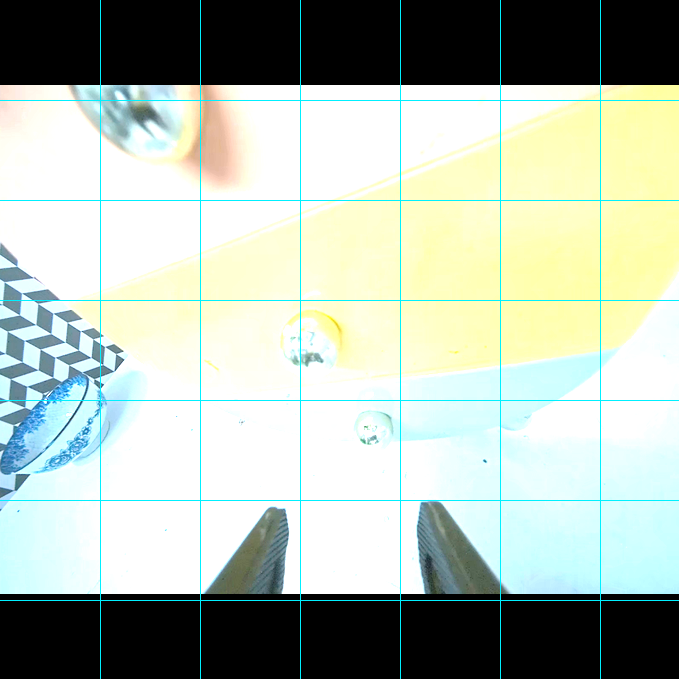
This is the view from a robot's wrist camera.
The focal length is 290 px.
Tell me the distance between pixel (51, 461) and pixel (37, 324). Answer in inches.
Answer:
9.3 inches
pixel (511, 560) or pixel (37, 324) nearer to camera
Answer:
Pixel (511, 560)
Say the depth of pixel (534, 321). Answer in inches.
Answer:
2.7 inches
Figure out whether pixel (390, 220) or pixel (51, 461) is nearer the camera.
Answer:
Pixel (390, 220)
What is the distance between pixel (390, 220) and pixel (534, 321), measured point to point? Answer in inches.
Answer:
1.7 inches
